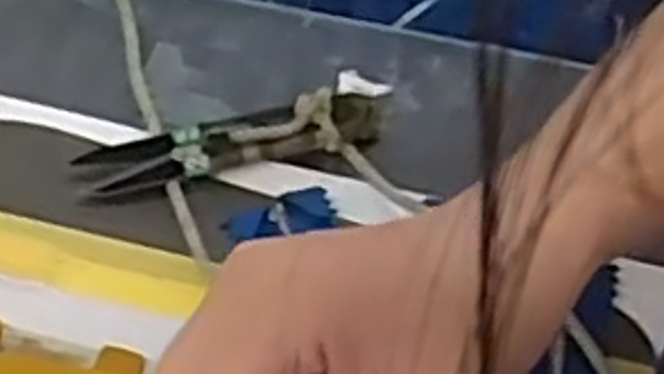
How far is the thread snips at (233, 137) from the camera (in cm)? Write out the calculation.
Opposite edges: (74, 180), (383, 109)
True size: about 11.6 cm
Apparent size = sqrt((383 - 74)^2 + (180 - 109)^2) = 317 px
Focal length: about 1280 px
Distance = focal length * true size / apparent size = 1280 * 11.6 / 317 = 46.8 cm
